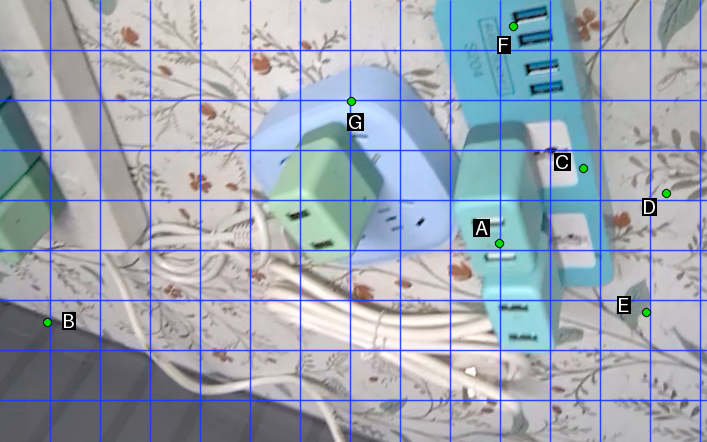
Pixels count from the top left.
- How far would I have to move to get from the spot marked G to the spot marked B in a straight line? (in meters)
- 0.506 m
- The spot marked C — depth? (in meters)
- 0.261 m
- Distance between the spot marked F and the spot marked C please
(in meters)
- 0.070 m
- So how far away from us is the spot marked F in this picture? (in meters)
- 0.226 m
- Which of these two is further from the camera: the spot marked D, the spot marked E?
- The spot marked E
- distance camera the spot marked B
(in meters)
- 0.655 m
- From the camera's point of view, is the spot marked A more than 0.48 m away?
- No
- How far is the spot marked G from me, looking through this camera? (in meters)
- 0.278 m
